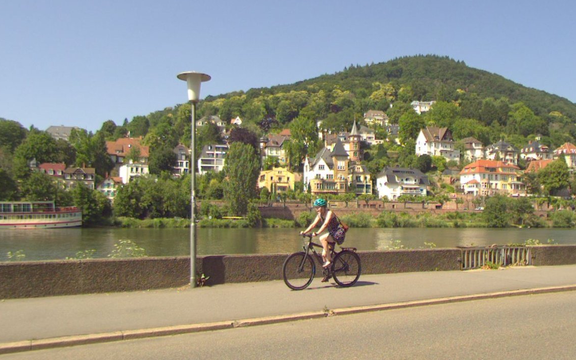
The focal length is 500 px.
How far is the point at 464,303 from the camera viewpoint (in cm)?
832

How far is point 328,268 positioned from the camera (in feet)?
30.8

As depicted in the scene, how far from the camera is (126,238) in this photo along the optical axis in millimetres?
10074

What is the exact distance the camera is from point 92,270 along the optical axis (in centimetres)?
878

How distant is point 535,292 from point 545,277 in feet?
6.78

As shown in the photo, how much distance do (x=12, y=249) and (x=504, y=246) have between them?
1262cm

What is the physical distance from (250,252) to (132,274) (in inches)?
95.1

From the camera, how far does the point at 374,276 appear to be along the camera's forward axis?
34.8 feet

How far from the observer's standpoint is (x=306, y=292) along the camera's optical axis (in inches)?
355

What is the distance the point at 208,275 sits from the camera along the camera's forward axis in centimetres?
986

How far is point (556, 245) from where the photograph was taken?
15.4 meters

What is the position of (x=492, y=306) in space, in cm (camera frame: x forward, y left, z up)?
(805, -339, -201)

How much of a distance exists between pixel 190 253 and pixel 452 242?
7513mm

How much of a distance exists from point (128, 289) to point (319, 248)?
144 inches

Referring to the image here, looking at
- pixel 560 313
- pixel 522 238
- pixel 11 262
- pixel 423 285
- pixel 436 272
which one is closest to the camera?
pixel 560 313

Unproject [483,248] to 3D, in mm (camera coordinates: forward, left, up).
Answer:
(13886, -5554, -1869)

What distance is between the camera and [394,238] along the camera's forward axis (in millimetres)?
13517

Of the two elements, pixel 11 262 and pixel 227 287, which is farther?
pixel 227 287

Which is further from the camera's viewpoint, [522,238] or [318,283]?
[522,238]

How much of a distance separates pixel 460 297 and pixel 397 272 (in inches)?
109

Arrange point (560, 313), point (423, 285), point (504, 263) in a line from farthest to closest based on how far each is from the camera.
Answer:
1. point (504, 263)
2. point (423, 285)
3. point (560, 313)

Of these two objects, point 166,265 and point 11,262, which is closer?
point 11,262

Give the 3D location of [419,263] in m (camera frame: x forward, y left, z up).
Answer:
(12.58, -3.38, -2.06)
